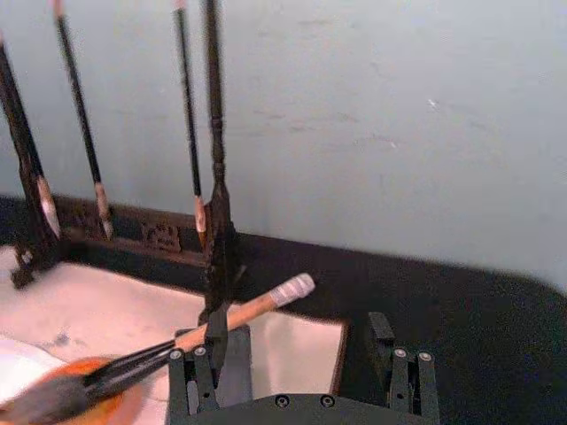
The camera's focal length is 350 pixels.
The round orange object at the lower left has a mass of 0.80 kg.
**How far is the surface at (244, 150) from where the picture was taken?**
488 mm.

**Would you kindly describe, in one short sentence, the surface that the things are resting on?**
They are on a black tabletop partly covered by a pale mat.

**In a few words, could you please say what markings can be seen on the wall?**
Faint scuffs and scratches

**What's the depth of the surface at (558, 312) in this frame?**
373 mm.

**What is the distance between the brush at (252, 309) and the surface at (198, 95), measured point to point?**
323 mm.

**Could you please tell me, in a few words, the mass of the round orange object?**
0.80 kg

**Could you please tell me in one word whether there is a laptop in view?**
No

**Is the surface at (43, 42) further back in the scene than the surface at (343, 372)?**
Yes.

